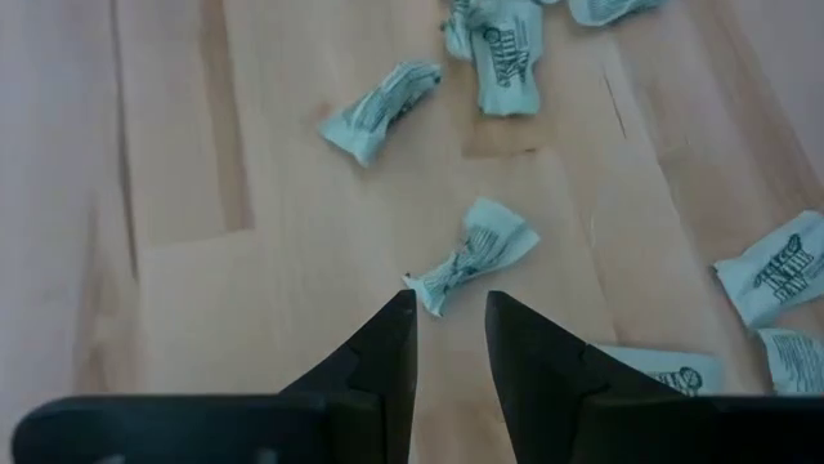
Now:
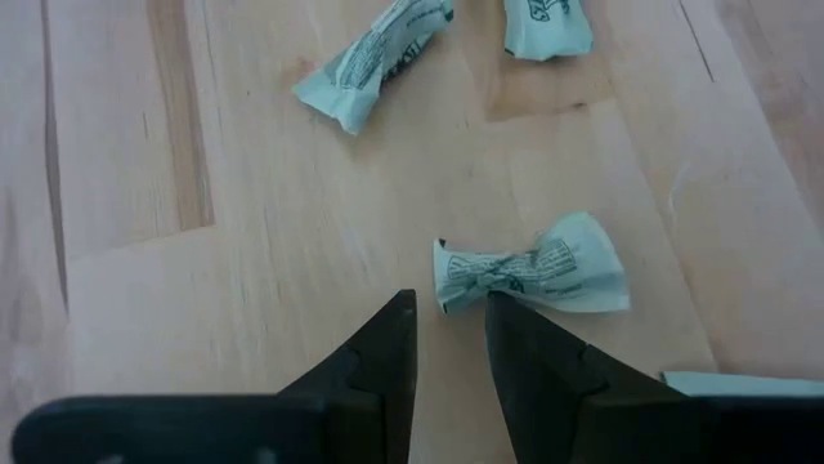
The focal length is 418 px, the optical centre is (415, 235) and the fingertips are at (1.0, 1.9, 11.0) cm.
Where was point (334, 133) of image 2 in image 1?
[349, 165]
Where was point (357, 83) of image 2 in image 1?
[369, 128]
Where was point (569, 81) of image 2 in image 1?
[522, 133]
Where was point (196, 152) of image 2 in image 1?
[240, 170]
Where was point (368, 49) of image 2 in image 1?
[378, 103]
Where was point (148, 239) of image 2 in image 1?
[203, 236]
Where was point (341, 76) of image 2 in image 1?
[356, 121]
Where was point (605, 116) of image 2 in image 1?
[548, 159]
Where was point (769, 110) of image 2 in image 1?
[662, 160]
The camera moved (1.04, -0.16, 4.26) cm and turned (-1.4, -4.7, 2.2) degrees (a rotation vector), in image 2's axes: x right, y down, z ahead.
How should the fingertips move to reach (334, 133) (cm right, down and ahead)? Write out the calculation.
Same point in image 1: (349, 165)
Lens distortion: small
With the camera's turn undone = (349, 165) rotated by (1.4, 4.7, -2.2) degrees = (381, 157)
Disparity in x = 381 - 334 = 47 px
Pixels from centre = 381 - 415 = -34 px
Depth = (focal length × move right - pixels from centre × move ahead) / disparity = (418 × 1.04 - (-34) × 4.26) / 47 = (434.72 - (-144.84)) / 47 = 579.56 / 47 = 12.3 cm
Right of the camera = (x - centre x) × depth / focal length = (334 - 415) × 12.3 / 418 = -2.4 cm
Down from the camera = (y - centre y) × depth / focal length = (133 - 235) × 12.3 / 418 = -3.0 cm
From the fingertips = (right, down, depth) - fingertips = (-2.4, -3.0, 12.3) - (1.0, 1.9, 11.0) = (-3.4, -4.9, 1.3) cm
Between the fingers? no
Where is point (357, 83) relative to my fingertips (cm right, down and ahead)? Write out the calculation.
Same point in image 1: (369, 128)
Lens distortion: small
With the camera's turn undone = (369, 128) rotated by (1.4, 4.7, -2.2) degrees = (399, 119)
Disparity in x = 399 - 357 = 42 px
Pixels from centre = 399 - 415 = -16 px
Depth = (focal length × move right - pixels from centre × move ahead) / disparity = (418 × 1.04 - (-16) × 4.26) / 42 = (434.72 - (-68.16)) / 42 = 502.88 / 42 = 12.0 cm
Right of the camera = (x - centre x) × depth / focal length = (357 - 415) × 12.0 / 418 = -1.7 cm
Down from the camera = (y - centre y) × depth / focal length = (83 - 235) × 12.0 / 418 = -4.4 cm
From the fingertips = (right, down, depth) - fingertips = (-1.7, -4.4, 12.0) - (1.0, 1.9, 11.0) = (-2.7, -6.3, 1.0) cm
Between the fingers? no
